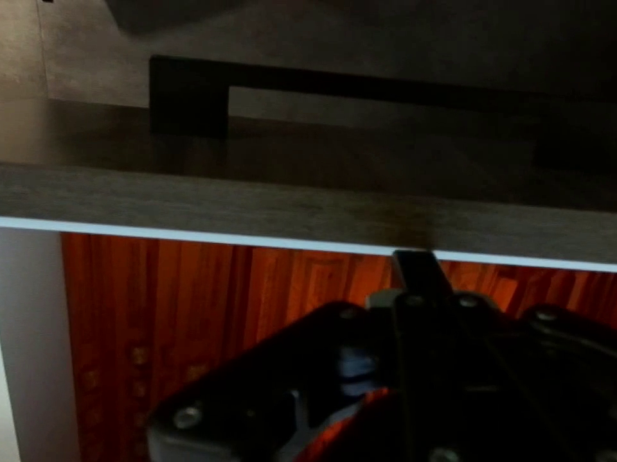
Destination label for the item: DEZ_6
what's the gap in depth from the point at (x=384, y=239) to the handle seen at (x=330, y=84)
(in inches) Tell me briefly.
Relative to the point at (x=384, y=239), the handle seen at (x=330, y=84) is further back by 2.1 inches.

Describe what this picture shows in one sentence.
A black gripper is in front of a dark wood-look panel edge with a long black bar-shaped handle above it and a reddish-orange patterned surface below.

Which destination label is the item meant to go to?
The item is meant to go to DEZ_6.

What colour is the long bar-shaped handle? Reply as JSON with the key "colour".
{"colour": "black"}

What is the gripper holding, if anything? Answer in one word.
Nothing

